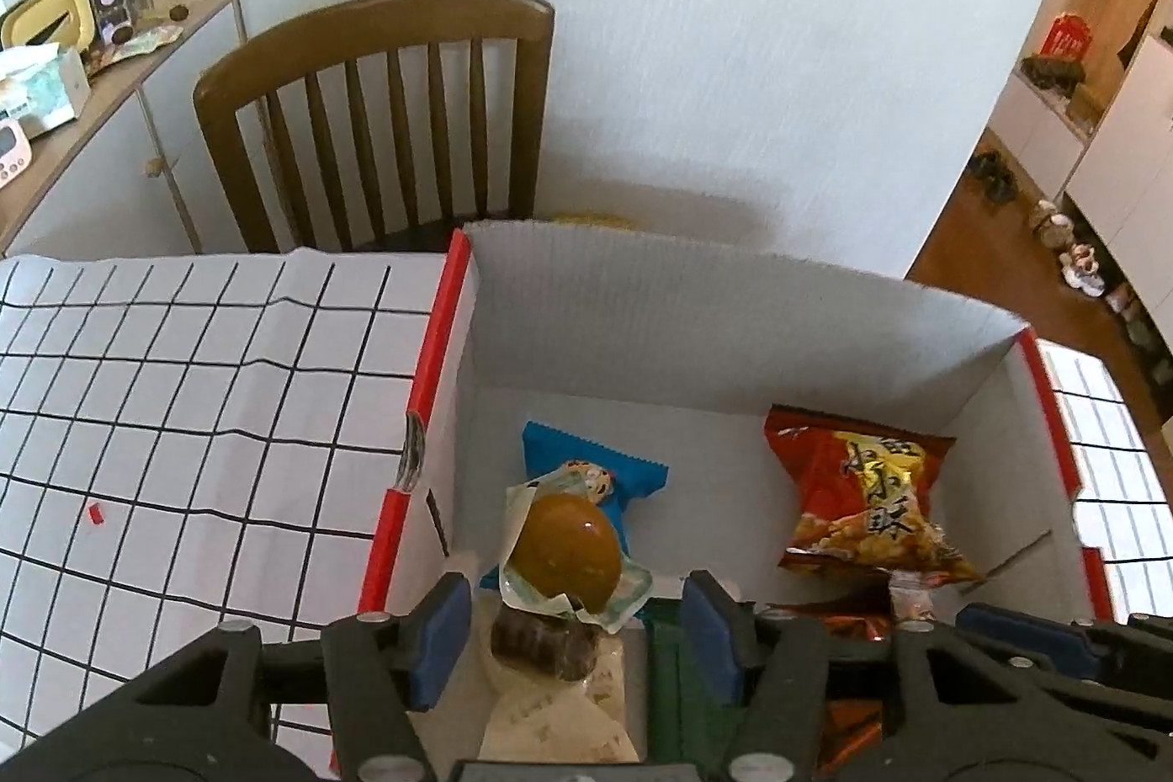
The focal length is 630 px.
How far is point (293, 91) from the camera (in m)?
0.630
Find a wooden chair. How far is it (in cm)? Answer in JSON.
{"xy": [383, 119], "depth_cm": 74.5}
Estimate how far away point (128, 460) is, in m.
0.292
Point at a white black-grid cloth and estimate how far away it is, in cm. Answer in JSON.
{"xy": [147, 414], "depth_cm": 30.9}
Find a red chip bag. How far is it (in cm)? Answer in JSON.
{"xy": [862, 498], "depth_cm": 26.2}
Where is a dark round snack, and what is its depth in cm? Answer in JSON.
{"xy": [543, 646], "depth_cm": 20.7}
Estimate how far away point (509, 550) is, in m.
0.222
